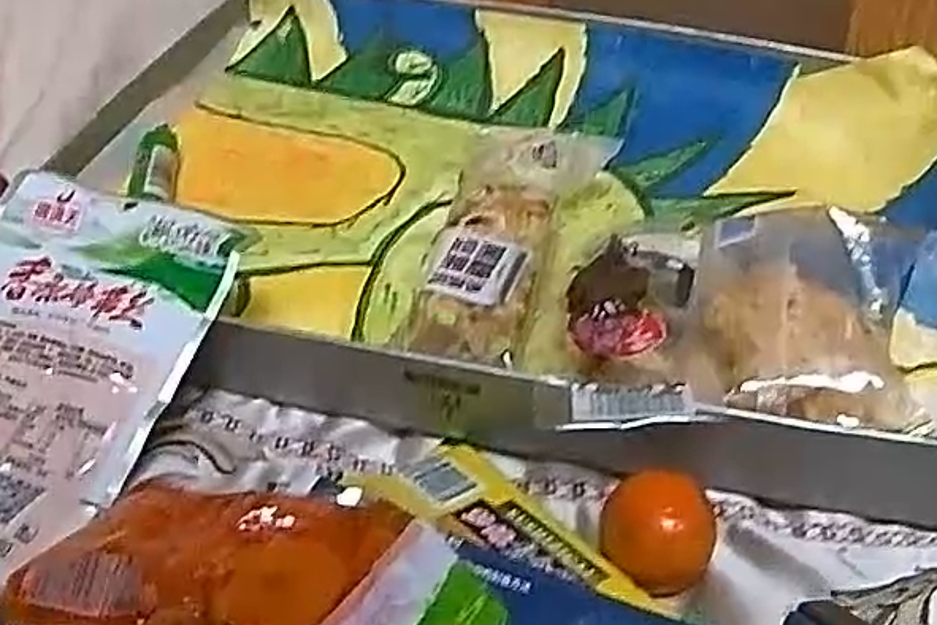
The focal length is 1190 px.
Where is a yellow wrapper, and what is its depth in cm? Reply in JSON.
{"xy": [509, 502], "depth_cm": 33.3}
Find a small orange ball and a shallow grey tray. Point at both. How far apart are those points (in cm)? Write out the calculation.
Small orange ball: pixel (663, 527), depth ~ 30.4 cm
Shallow grey tray: pixel (791, 462), depth ~ 32.3 cm
Difference across the image ~ 4.5 cm
Depth difference = 32.3 - 30.4 = 1.9 cm
Distance = sqrt(difference across the image**2 + depth difference**2) = sqrt(4.5**2 + 1.9**2) = 4.9 cm
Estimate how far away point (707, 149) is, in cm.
49.6
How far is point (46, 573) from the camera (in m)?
0.296
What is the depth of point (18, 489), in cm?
32.8
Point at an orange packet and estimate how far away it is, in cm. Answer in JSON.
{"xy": [208, 582], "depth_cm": 25.7}
